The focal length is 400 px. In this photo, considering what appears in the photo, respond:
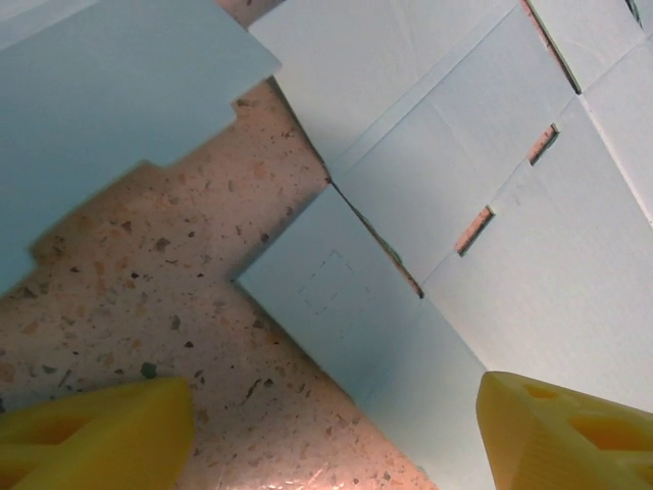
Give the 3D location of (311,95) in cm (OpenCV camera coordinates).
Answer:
(-0.4, -3.9, 10.5)

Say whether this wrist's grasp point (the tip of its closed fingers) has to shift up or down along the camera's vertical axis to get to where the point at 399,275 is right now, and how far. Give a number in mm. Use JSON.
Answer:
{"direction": "up", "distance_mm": 25}

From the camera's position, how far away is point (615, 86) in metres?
0.159

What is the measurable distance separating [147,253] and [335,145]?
5.5 centimetres

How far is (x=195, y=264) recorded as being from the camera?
0.304 feet

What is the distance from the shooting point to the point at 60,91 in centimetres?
8.2

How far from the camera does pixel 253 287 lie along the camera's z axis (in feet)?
0.322

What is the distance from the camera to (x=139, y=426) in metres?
0.072

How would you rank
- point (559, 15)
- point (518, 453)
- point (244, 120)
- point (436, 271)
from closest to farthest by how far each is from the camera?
1. point (518, 453)
2. point (244, 120)
3. point (436, 271)
4. point (559, 15)

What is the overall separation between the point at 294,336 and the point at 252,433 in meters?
0.025

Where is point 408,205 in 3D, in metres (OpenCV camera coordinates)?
(0.024, -0.011, 0.117)

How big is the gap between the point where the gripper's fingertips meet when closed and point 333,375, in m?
0.013

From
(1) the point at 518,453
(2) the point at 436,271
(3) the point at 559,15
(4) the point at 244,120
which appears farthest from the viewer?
(3) the point at 559,15

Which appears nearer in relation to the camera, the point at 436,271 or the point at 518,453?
the point at 518,453

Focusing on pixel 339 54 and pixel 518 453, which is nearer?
pixel 518 453

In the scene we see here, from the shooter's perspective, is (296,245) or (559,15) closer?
(296,245)

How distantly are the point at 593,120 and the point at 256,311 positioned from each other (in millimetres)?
147

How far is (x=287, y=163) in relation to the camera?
0.335 feet

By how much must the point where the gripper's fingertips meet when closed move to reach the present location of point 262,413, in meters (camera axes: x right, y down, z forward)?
(-0.017, 0.008, 0.005)

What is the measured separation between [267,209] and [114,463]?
2.38 inches

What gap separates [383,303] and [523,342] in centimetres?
5.8

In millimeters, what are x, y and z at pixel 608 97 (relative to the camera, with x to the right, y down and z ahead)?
(112, -59, 157)

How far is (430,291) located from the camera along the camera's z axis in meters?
0.119

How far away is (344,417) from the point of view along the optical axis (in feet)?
0.352

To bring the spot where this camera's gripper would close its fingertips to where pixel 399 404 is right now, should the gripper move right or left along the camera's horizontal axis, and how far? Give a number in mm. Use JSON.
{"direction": "right", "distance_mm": 20}

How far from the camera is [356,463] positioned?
108 mm

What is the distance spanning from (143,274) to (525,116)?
0.131 m
